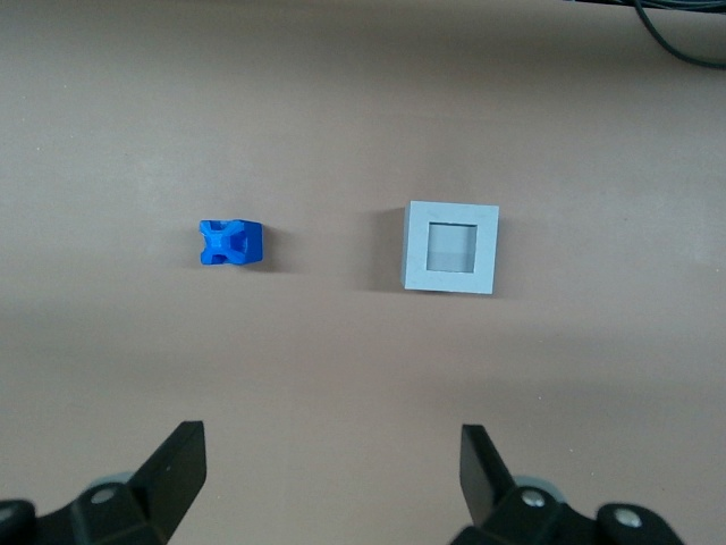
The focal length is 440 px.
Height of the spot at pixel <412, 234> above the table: 8 cm
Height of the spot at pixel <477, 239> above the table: 8 cm
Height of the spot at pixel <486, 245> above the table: 8 cm
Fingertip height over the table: 37 cm
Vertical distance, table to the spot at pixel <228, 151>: 0 cm
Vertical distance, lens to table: 52 cm
